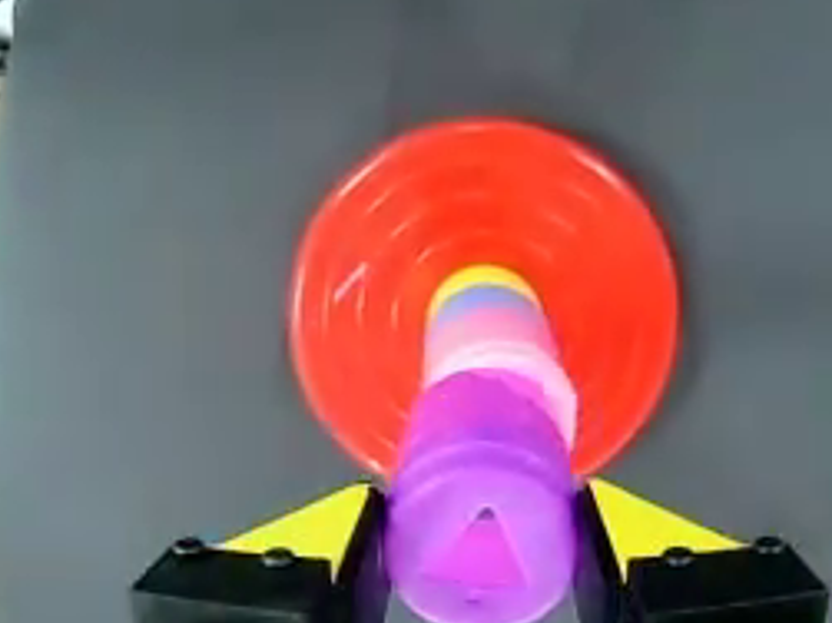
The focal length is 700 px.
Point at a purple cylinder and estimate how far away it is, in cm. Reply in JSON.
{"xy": [482, 492], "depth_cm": 11.7}
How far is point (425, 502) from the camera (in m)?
0.117
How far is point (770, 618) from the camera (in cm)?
8.2
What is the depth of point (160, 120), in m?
0.305
